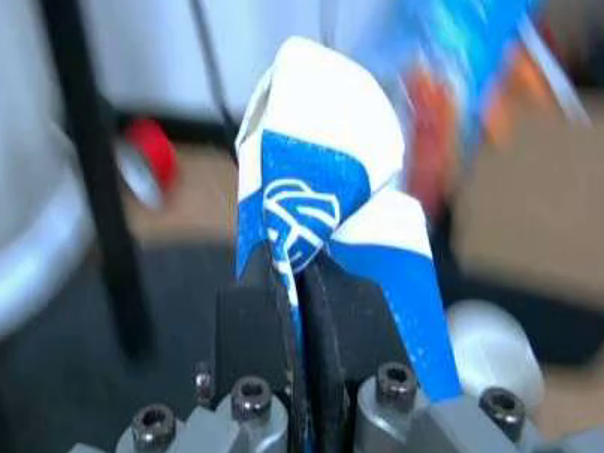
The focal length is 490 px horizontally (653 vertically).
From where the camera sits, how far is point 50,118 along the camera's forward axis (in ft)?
1.875

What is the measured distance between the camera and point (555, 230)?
47.0 centimetres

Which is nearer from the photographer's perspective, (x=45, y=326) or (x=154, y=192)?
(x=45, y=326)

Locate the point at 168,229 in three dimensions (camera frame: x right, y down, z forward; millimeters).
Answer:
(-219, 4, 779)

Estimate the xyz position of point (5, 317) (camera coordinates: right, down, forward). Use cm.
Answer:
(-35.1, 8.0, 53.1)

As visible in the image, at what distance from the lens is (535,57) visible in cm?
56.1

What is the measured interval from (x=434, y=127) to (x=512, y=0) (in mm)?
119

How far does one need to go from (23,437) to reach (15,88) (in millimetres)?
284

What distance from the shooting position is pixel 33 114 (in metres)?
0.535

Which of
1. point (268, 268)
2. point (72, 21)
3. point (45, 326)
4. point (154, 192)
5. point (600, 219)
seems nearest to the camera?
point (268, 268)

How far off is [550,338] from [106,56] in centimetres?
76.2

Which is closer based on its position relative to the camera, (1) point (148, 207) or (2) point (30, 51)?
(2) point (30, 51)

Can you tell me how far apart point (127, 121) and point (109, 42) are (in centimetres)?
11.3

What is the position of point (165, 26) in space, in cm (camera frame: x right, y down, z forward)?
(-23.0, -25.2, 80.9)

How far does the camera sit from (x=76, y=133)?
0.368 meters

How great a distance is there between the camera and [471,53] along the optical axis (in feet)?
1.875

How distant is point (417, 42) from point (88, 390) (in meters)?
0.494

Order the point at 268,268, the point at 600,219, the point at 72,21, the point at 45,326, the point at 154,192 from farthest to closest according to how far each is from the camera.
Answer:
1. the point at 154,192
2. the point at 45,326
3. the point at 600,219
4. the point at 72,21
5. the point at 268,268

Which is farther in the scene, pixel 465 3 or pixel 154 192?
pixel 154 192

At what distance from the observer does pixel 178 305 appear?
1.963ft

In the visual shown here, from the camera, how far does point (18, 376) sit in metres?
0.534

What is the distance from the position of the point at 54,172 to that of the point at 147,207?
20.9cm

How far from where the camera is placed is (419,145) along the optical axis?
1.826 feet
